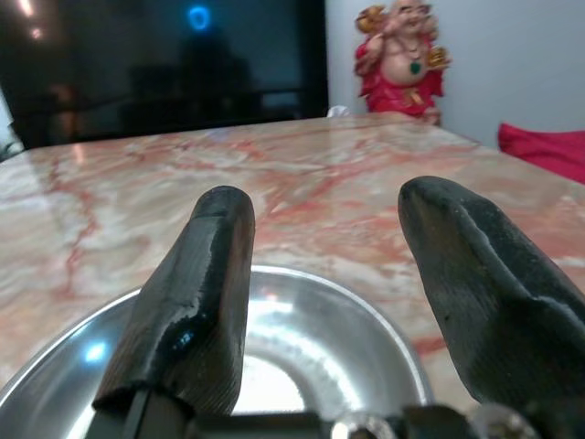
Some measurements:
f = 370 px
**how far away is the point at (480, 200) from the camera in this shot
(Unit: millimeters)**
Somewhere near 77 millimeters.

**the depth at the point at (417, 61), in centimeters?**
Its depth is about 117.2 centimeters.

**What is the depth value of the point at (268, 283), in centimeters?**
The camera is 24.6 centimeters from the point at (268, 283).

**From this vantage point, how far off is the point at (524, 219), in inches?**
Maybe 13.2 inches.

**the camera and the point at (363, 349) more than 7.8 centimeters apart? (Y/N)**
Y.

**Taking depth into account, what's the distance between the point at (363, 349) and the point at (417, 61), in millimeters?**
About 1191 millimeters apart.

